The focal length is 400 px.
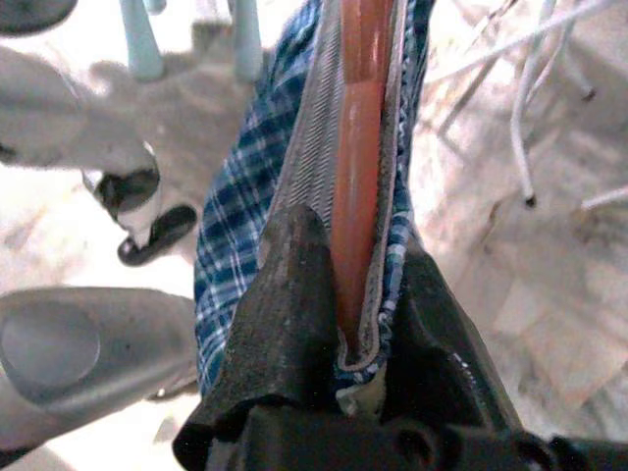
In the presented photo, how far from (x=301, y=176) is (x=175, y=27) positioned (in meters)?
1.15

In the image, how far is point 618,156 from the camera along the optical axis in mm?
1167

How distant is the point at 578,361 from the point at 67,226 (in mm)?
1213

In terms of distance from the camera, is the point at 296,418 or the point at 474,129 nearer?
the point at 296,418

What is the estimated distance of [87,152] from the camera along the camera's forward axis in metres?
0.41

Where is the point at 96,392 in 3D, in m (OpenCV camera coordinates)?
(-0.153, 0.115, 0.283)

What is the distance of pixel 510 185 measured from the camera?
3.500 feet

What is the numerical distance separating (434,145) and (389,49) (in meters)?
1.06

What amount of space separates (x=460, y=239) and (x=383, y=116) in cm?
97.9

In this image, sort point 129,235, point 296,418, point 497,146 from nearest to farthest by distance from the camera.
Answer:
1. point 296,418
2. point 129,235
3. point 497,146

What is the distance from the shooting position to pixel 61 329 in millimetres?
267

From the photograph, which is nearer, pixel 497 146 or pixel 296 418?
pixel 296 418

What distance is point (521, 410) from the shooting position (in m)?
0.88

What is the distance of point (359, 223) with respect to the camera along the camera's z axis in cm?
7.0

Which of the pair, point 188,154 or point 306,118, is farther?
point 188,154

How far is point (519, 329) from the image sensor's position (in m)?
0.94

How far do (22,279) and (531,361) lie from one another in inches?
44.58

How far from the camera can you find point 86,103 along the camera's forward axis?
15.64 inches

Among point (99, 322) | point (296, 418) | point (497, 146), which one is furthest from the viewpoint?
point (497, 146)

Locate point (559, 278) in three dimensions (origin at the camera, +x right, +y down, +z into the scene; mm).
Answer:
(630, 117, 1000)

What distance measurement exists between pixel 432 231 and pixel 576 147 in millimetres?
559

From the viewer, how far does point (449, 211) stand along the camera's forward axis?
101.0 centimetres

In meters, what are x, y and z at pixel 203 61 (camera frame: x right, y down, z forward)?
(-0.282, -0.446, 1.037)
